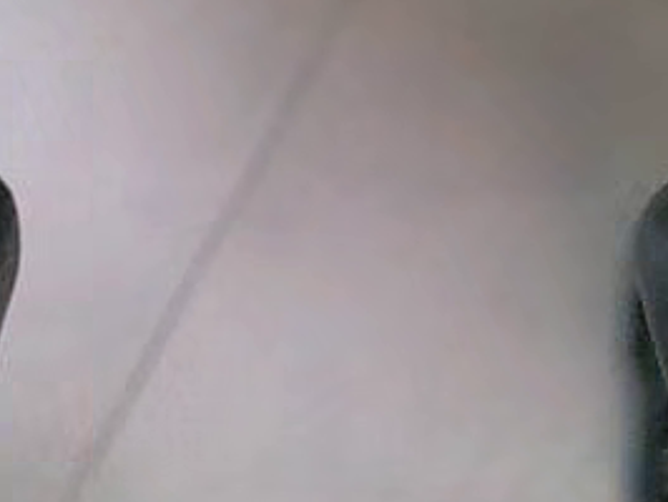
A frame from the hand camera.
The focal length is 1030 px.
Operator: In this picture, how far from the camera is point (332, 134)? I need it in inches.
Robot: Measured from the camera, point (332, 134) is 22.0 inches away.
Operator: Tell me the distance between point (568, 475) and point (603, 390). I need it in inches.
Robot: From point (568, 475) to point (603, 390) it is 2.0 inches.
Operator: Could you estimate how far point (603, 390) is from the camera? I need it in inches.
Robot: In this image, the depth of point (603, 390) is roughly 22.7 inches.
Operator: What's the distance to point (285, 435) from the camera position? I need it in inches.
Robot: The range from the camera to point (285, 435) is 23.1 inches.
